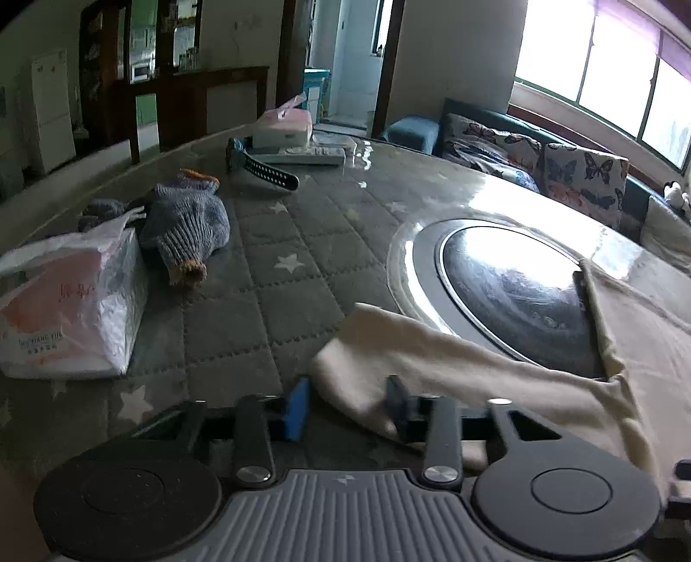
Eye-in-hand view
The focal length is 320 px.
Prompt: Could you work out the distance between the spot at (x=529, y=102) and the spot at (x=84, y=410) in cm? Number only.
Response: 288.4

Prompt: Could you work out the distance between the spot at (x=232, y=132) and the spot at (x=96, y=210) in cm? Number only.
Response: 38.8

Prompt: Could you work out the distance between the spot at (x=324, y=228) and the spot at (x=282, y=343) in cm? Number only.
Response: 14.2

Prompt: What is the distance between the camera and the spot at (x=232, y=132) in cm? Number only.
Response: 54.0

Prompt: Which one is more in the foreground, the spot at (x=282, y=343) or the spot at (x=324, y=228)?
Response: spot at (x=282, y=343)

